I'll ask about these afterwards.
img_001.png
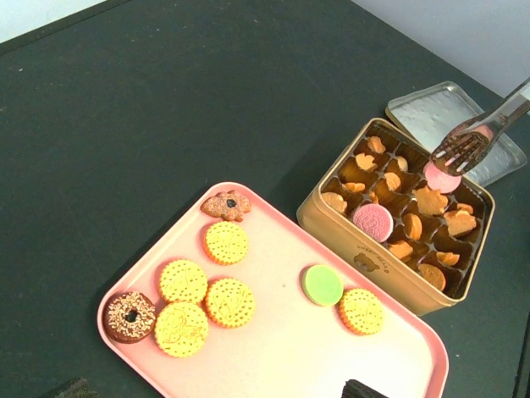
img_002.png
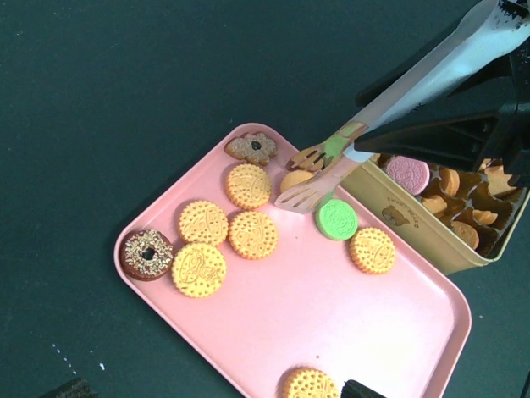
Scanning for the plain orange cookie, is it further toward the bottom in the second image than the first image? no
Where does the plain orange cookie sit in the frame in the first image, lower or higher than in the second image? lower
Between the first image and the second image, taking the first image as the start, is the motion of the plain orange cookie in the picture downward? no
